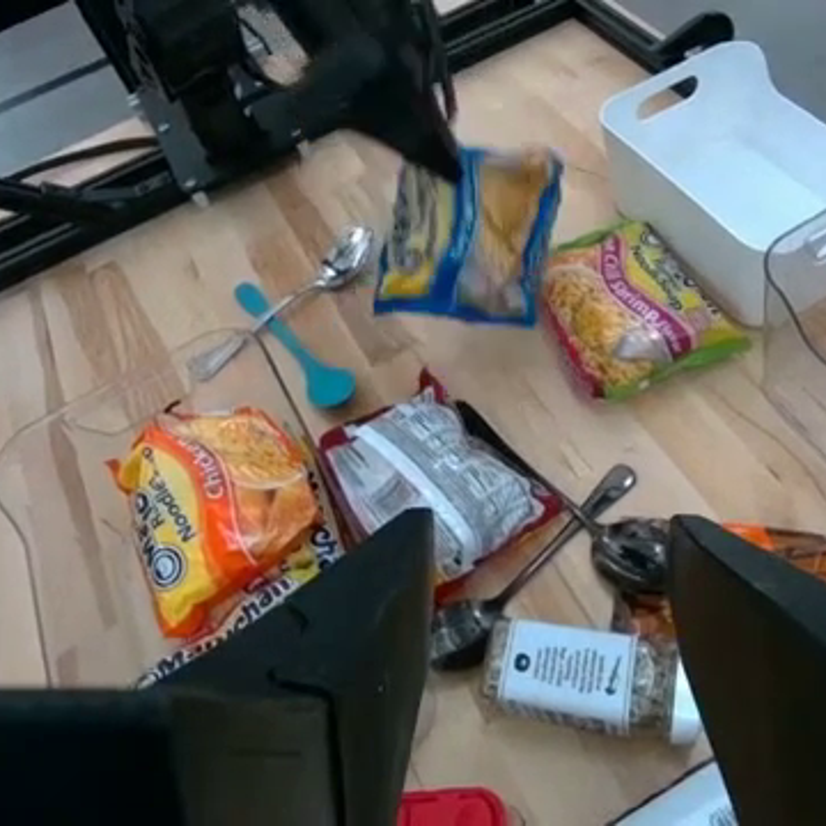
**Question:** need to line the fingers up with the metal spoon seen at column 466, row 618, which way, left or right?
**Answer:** left

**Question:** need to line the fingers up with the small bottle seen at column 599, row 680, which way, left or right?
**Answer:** right

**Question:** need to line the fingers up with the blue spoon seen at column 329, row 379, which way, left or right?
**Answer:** left

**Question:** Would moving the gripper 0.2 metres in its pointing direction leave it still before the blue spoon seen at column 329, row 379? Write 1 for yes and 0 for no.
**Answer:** 1

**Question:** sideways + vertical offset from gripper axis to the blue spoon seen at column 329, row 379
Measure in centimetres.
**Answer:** 12.5 centimetres to the left and 10.9 centimetres down

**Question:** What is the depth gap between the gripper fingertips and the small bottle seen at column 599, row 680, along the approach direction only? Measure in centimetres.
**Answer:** approximately 19.8 centimetres

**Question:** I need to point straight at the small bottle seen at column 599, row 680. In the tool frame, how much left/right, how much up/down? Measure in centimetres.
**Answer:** 4.4 centimetres to the right and 19.1 centimetres down

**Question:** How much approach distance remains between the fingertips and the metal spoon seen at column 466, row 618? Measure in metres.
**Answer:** approximately 0.255 metres

